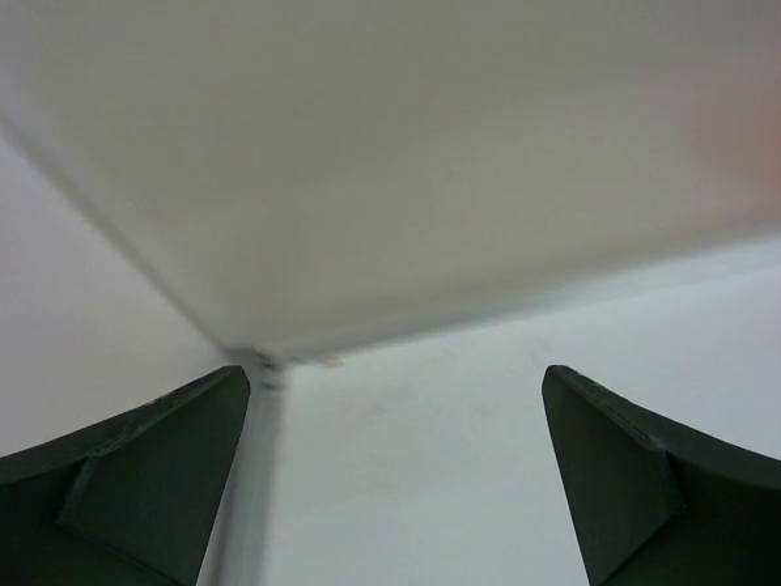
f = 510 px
Check the distance from my fingertips to the metal rail seen at (249, 525). -> 43.6 centimetres away.
